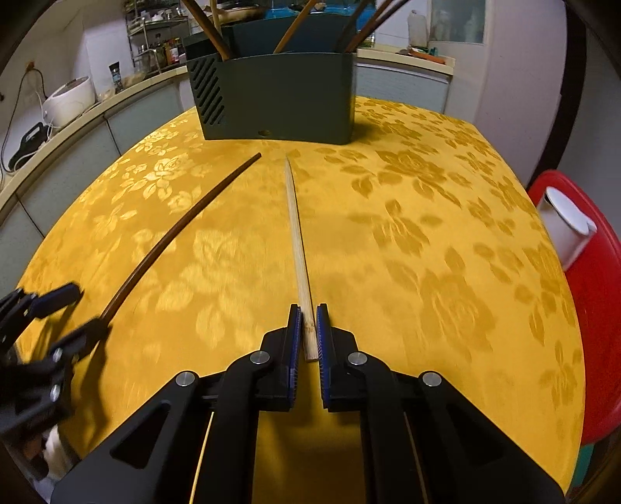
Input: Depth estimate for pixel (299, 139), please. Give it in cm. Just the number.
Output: 27
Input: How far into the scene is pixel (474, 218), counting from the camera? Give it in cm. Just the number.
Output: 18
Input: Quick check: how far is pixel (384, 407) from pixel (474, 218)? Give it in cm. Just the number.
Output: 20
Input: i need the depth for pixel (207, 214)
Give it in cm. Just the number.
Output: 19
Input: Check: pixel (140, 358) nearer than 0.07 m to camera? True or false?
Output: false
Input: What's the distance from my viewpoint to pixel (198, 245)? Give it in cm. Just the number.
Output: 17
